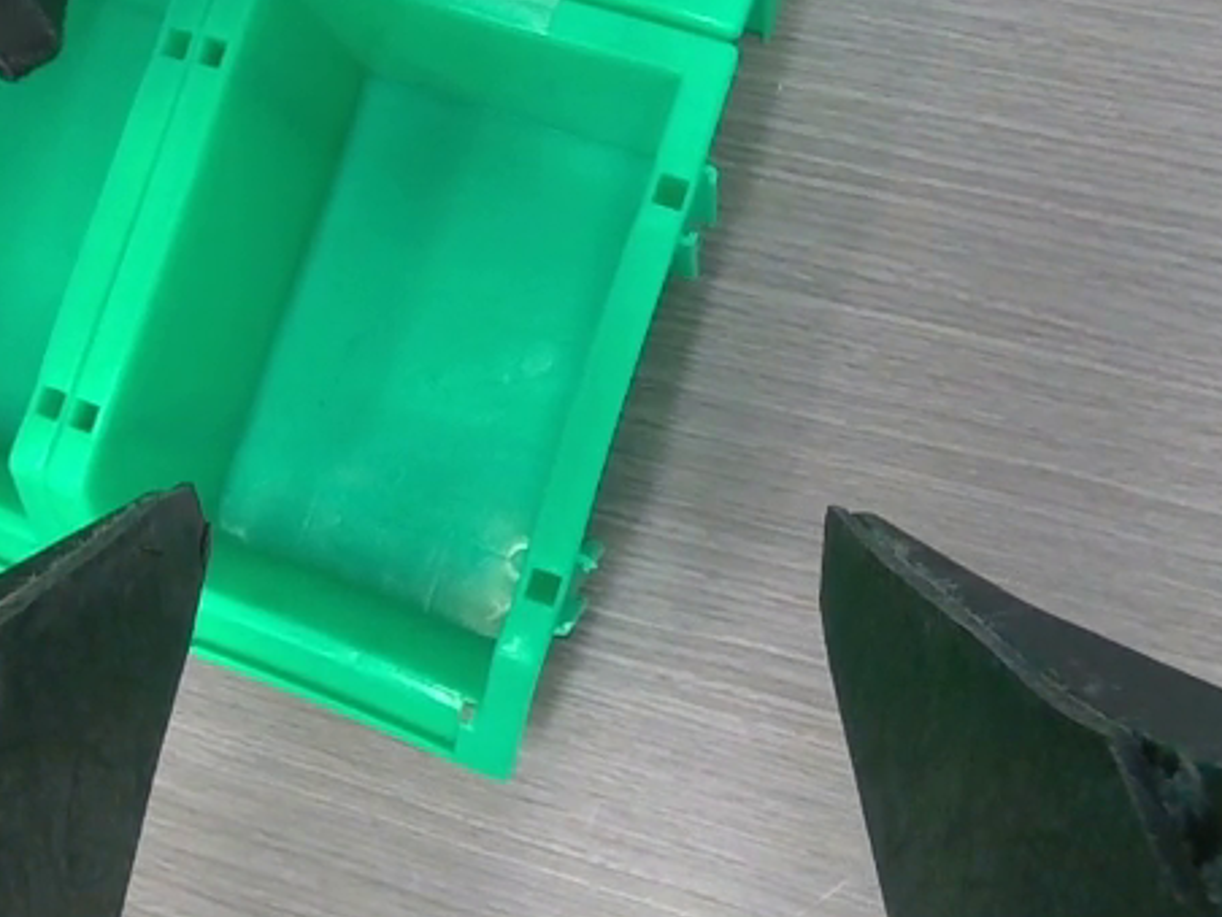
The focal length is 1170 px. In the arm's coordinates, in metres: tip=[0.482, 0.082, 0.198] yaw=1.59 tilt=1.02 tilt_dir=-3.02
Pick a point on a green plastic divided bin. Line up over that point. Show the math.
Green plastic divided bin: at (431, 204)
Spot straight below the gripper: (591, 538)
Gap right in the picture ≈ -0.054 m
Gap up in the picture ≈ 0.098 m
Picture right, in the arm's axes = (cos(yaw), sin(yaw)) = (cos(1.59), sin(1.59)) = (-0.019, 1.000)
Picture up, in the arm's axes = (-sin(yaw), cos(yaw)) = (-1.000, -0.019)
Move = gap right × picture right + gap up × picture up = -0.054 × (-0.019, 1.000) + 0.098 × (-1.000, -0.019) = (-0.097, -0.056) m
Target = tip + move = (0.482, 0.082) + (-0.097, -0.056) = (0.385, 0.026) m
Distance to move = √((-0.097)² + (-0.056)²) = 0.112 m
Lined up to begin with (within 0.02 m)? 0.112 ≥ 0.02, so no
